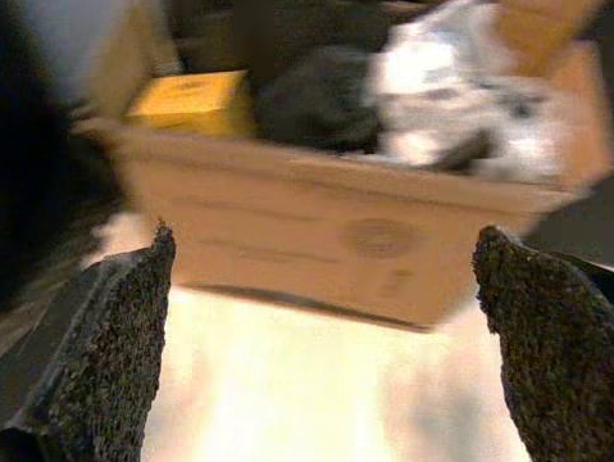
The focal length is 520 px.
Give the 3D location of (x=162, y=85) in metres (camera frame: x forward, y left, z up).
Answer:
(0.549, 0.158, 0.159)

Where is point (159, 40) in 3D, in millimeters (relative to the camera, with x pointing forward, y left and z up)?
(563, 165, 214)

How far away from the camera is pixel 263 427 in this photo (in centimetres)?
69.5

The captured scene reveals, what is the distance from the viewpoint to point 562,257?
83 millimetres

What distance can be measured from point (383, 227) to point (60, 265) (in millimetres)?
538

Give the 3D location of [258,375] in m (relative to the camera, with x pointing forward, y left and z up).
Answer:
(0.744, 0.070, -0.205)

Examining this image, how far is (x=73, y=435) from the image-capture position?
6.1 cm

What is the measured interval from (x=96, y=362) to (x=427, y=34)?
0.510 meters

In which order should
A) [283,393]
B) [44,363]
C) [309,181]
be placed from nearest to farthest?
[44,363]
[309,181]
[283,393]

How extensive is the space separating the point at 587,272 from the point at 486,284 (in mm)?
29

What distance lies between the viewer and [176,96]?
53.1cm

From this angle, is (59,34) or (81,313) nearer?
(81,313)

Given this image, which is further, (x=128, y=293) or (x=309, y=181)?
(x=309, y=181)

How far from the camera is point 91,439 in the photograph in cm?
6.5

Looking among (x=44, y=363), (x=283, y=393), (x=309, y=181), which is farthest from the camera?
(x=283, y=393)

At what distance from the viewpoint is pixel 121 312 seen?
7.6 centimetres

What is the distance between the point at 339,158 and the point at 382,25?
0.170 metres

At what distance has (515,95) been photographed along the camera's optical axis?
0.469 m

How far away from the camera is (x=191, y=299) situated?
0.801 m

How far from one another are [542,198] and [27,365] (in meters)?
0.472

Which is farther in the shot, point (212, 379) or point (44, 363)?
point (212, 379)

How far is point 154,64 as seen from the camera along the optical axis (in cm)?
57.2

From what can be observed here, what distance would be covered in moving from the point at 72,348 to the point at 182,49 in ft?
1.858
